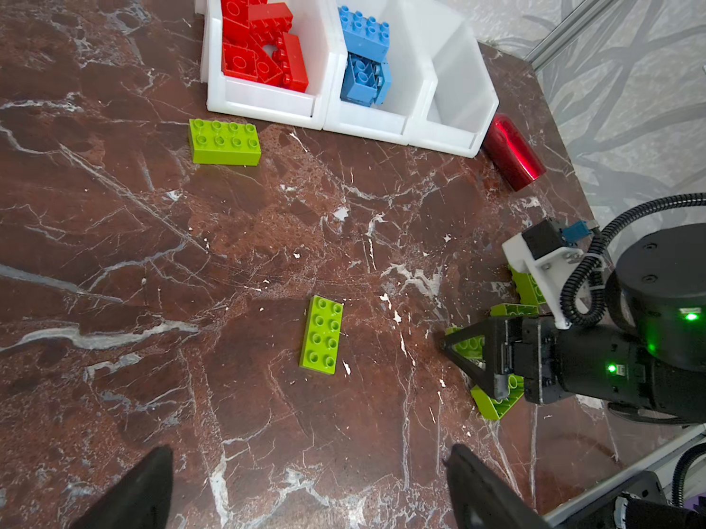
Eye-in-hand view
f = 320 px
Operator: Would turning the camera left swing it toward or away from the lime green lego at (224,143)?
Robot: toward
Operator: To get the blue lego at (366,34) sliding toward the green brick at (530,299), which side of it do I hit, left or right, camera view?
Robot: left
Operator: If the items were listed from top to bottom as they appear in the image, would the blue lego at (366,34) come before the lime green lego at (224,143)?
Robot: yes
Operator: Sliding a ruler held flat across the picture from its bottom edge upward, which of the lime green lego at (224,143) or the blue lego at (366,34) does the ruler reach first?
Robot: the lime green lego
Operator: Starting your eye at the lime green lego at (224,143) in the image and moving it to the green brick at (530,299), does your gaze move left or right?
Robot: right
